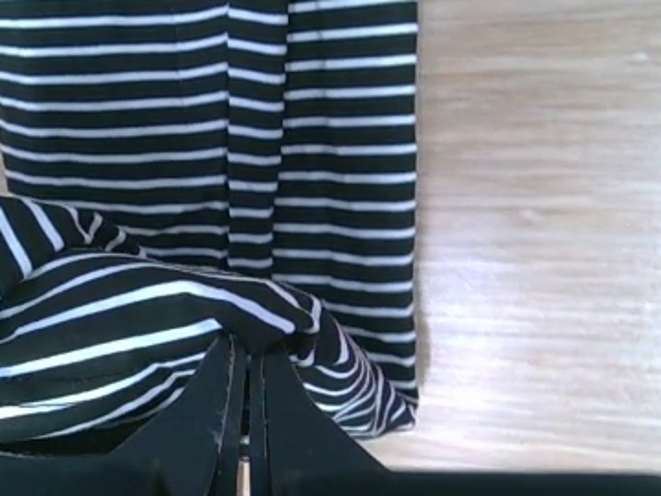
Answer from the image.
Prompt: what is distance between the spot at <171, 417> and the spot at <603, 199>
Give it in centimetres. A rough figure will do.
Response: 19

Prompt: what is distance between the spot at <658, 98> and the spot at <44, 162>
Give it in centimetres. A rough figure will do.
Response: 21

Prompt: what is distance between the spot at <72, 155> and the spot at <380, 326>
Give it in centimetres. A rough figure will do.
Response: 13

Prompt: I want the depth gap: how far behind the spot at <171, 417> is the spot at <516, 188>, in centimetres? A rough figure will do.
Response: 15

Prompt: Okay, how far behind the spot at <658, 98> does the spot at <44, 162> sit, in centimetres? A rough figure will do.
Response: 4

Prompt: What's the distance from my viewpoint to the spot at <72, 155>, in centimetres? A rough figure will do.
Response: 27

Prompt: Guess how far the spot at <603, 199> is from the lens. Give it in centimetres. A rough figure will do.
Response: 24

Prompt: What's the depth to the spot at <380, 326>, in centimetres? A rough figure will do.
Response: 26

